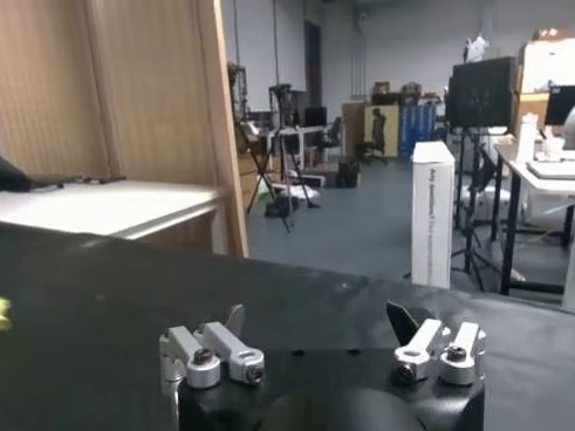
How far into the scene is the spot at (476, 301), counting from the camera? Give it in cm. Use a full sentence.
The spot at (476, 301) is at a depth of 47.3cm.
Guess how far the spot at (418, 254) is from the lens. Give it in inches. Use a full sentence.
Along the camera's viewing axis, the spot at (418, 254) is 45.7in out.
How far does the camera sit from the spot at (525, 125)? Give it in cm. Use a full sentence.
From where the picture was taken, the spot at (525, 125) is about 154.4cm away.
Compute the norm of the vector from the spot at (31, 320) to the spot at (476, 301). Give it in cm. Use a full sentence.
Going straight from the spot at (31, 320) to the spot at (476, 301) covers 56.4cm.
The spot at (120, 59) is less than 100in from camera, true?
yes
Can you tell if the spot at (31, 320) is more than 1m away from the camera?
no
